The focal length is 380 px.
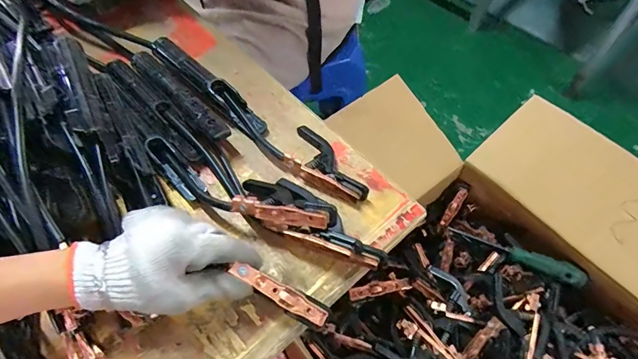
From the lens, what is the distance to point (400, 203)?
0.41 meters

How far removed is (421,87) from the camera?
6.246 feet

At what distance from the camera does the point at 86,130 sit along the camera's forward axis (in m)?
0.37

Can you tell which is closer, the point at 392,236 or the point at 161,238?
the point at 161,238

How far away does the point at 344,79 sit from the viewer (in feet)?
2.79

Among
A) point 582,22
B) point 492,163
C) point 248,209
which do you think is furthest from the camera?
point 582,22

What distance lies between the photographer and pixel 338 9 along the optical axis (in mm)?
686

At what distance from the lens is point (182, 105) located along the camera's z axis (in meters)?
0.47

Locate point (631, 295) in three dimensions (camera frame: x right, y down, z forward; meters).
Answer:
(0.413, 0.153, 0.477)

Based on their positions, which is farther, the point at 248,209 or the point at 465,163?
the point at 465,163

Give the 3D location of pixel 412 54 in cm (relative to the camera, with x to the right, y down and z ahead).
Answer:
(45.0, -59.9, 181.6)

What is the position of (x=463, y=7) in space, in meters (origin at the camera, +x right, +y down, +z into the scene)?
(0.644, -0.760, 1.682)

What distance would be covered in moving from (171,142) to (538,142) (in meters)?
0.51

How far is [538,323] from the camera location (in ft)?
1.51

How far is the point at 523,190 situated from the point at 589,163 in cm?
9.9

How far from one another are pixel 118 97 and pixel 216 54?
0.491 ft

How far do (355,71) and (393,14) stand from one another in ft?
3.30

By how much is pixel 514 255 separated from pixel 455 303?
10.8 centimetres

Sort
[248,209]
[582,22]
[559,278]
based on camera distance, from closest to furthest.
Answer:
1. [248,209]
2. [559,278]
3. [582,22]

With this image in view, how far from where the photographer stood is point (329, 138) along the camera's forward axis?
0.45 meters

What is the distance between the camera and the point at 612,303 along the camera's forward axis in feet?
1.61

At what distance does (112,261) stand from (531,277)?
0.50 m

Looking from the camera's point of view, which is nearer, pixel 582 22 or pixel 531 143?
pixel 531 143
